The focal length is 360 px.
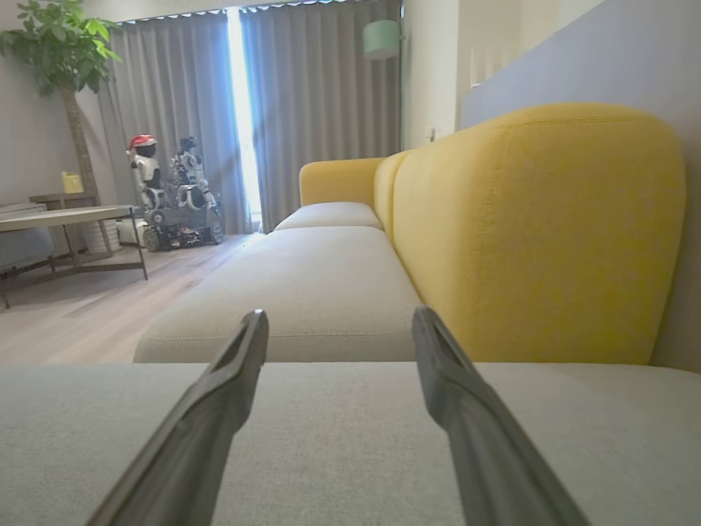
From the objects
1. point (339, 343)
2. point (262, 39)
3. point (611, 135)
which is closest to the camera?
point (611, 135)

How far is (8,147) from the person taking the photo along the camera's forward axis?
8.331 ft

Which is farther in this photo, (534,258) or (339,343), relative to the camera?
(339,343)

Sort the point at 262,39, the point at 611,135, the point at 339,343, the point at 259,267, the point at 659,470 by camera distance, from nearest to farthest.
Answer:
the point at 659,470 → the point at 611,135 → the point at 339,343 → the point at 259,267 → the point at 262,39

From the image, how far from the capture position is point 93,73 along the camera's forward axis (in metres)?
2.87

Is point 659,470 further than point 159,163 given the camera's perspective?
No

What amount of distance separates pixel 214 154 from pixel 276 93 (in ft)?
2.87

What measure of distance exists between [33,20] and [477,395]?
4.08 meters

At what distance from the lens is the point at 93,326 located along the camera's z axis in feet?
5.02

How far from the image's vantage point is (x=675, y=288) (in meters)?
0.54

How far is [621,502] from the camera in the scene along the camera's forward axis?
8.95 inches

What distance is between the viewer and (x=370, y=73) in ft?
11.66

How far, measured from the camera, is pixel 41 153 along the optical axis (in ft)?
9.32

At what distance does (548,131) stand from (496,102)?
0.93 m

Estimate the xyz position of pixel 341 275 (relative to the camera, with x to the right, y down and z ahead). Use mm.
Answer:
(-22, 30, 856)

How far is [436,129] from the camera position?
2.19 meters

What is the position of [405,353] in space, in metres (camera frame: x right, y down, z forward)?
(0.094, 0.155, 0.612)

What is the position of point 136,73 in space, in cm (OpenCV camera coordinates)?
(-212.4, -187.9, 357.4)

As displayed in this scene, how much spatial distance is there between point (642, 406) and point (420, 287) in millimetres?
545

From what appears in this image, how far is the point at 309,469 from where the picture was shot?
25.7 centimetres

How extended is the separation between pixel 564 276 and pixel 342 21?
3.73 metres

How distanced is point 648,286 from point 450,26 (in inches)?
67.84

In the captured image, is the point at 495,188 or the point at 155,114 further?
the point at 155,114
